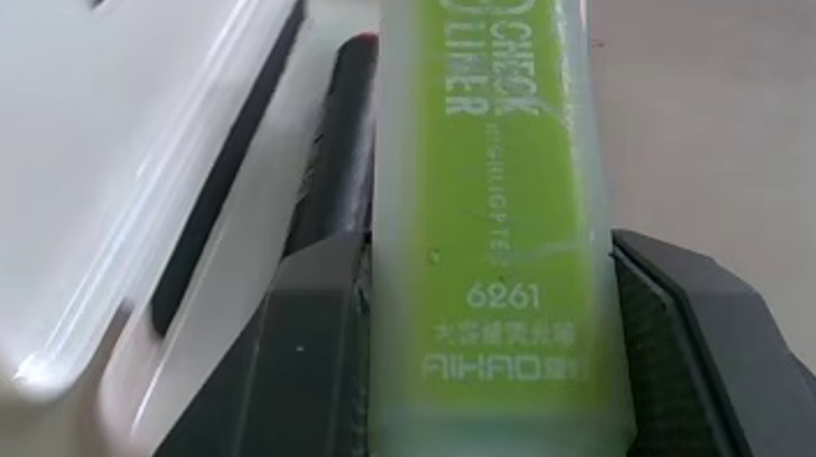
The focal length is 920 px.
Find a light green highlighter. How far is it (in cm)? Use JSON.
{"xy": [500, 400], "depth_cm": 8.1}
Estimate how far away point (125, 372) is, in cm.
17.2
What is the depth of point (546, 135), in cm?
9.6
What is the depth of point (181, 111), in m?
0.21
